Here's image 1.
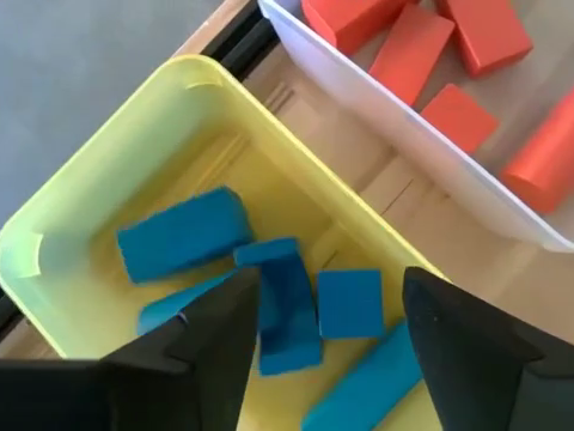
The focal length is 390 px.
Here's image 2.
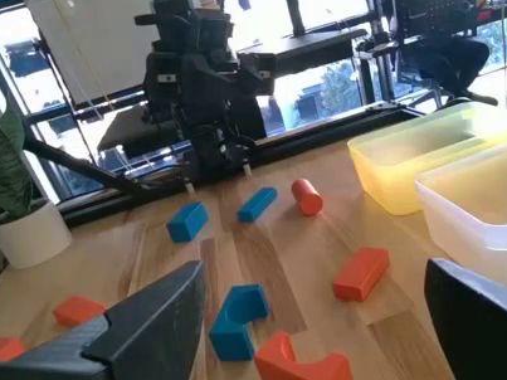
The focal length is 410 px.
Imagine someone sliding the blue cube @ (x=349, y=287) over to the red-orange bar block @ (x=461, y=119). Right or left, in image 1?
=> Right
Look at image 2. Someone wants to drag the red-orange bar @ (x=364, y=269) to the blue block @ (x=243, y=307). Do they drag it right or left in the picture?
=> Left
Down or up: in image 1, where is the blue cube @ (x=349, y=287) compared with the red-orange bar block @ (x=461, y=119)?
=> Down
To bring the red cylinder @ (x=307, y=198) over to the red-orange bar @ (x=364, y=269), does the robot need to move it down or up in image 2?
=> Down
